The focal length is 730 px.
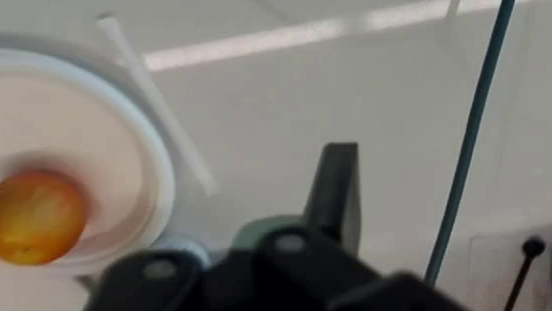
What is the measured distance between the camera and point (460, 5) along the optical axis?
0.539 metres

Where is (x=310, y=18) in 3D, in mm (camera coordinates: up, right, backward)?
(105, 27, -563)

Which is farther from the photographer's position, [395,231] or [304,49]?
[395,231]

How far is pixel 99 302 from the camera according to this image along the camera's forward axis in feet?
0.359

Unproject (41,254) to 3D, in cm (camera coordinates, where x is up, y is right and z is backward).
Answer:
(-7.8, -18.5, -65.6)

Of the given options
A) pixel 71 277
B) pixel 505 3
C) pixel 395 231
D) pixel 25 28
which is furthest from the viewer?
pixel 71 277

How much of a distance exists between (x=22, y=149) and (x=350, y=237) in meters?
0.572

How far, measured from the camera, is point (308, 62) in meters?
0.584

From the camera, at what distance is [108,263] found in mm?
716

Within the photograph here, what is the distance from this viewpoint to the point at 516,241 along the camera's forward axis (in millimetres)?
660

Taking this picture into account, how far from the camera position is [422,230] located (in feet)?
2.181

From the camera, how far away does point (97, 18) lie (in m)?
0.587

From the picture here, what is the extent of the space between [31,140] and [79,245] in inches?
4.26

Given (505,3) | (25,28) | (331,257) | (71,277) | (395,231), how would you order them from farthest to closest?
(71,277) > (395,231) > (25,28) > (505,3) > (331,257)

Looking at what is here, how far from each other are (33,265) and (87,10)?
222mm

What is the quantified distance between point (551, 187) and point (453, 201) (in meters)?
0.167

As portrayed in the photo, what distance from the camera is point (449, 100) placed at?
0.585m

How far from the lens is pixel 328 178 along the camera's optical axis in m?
0.141

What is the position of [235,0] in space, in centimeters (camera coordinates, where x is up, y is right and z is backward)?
(11.7, -3.0, -56.3)

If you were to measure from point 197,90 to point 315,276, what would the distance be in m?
0.511

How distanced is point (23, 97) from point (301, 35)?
0.230 metres

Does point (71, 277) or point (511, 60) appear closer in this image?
point (511, 60)

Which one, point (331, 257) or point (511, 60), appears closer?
point (331, 257)
